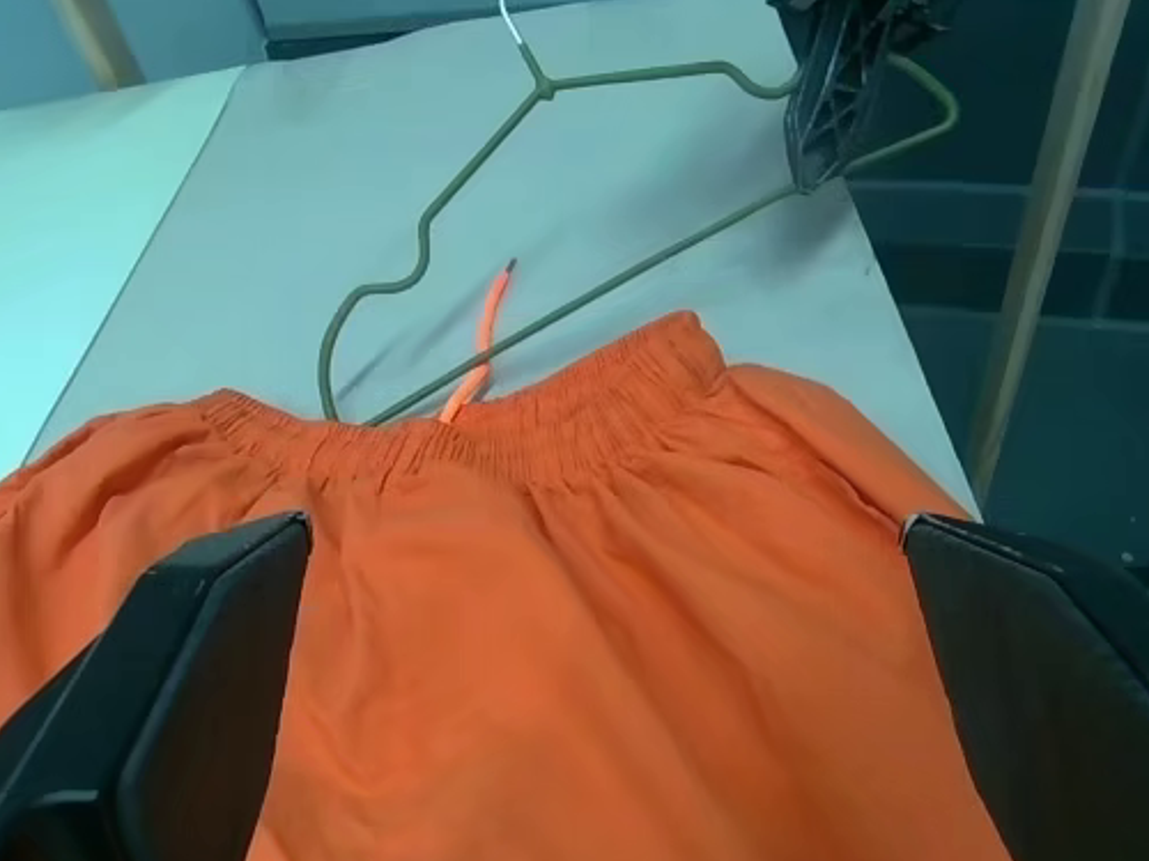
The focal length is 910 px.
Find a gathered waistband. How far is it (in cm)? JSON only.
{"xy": [571, 425], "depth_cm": 32.2}
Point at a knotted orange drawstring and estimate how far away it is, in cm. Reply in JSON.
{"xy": [472, 382], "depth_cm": 37.0}
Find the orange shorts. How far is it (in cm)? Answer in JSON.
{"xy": [617, 726], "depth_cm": 24.1}
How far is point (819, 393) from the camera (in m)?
0.292
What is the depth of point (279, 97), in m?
0.644
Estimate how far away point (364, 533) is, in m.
0.297
